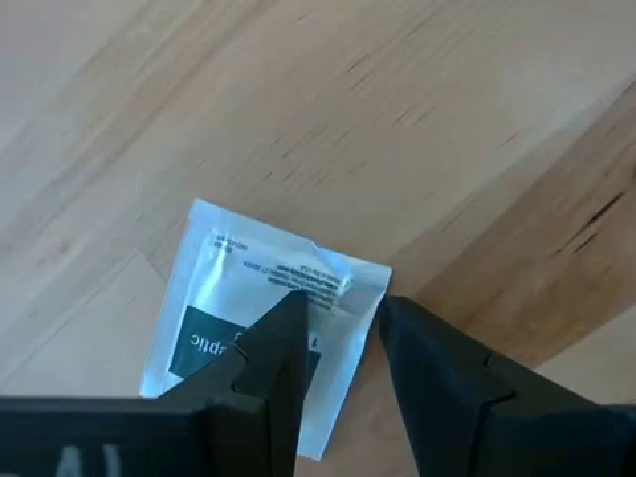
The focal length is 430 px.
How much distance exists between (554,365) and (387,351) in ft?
0.112

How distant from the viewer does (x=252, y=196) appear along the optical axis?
9.3cm

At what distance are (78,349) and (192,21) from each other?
0.083m

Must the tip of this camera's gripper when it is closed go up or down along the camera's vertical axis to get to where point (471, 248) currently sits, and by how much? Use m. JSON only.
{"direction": "up", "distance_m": 0.018}

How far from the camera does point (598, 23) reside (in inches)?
3.00

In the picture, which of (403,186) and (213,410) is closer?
(213,410)

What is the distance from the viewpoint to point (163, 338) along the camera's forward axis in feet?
0.335

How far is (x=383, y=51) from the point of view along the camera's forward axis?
83 mm

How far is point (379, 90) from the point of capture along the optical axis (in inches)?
3.33

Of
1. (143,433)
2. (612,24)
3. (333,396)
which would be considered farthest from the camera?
(333,396)

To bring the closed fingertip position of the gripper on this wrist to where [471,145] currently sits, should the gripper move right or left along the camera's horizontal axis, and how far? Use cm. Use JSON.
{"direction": "right", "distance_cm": 2.0}

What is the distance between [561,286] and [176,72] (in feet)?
0.297

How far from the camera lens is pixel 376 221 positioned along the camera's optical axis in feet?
0.292

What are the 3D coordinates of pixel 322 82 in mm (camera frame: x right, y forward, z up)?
(1, 86, 31)

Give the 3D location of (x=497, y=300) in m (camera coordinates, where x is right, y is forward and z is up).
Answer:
(0.037, 0.088, -0.013)

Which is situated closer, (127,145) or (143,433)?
(143,433)

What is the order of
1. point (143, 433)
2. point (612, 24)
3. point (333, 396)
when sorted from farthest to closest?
point (333, 396), point (612, 24), point (143, 433)

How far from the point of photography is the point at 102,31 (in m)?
0.092

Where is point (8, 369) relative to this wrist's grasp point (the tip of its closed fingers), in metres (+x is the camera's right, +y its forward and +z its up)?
(-0.092, 0.003, -0.015)

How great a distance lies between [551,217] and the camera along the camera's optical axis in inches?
3.27

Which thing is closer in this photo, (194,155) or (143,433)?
(143,433)

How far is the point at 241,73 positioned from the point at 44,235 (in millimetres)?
63

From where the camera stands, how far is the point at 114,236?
10.0cm

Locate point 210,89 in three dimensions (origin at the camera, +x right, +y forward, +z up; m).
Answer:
(-0.023, 0.090, 0.031)

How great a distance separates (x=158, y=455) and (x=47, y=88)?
94 millimetres

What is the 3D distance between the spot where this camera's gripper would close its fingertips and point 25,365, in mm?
88

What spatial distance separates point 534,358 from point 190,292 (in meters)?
0.076
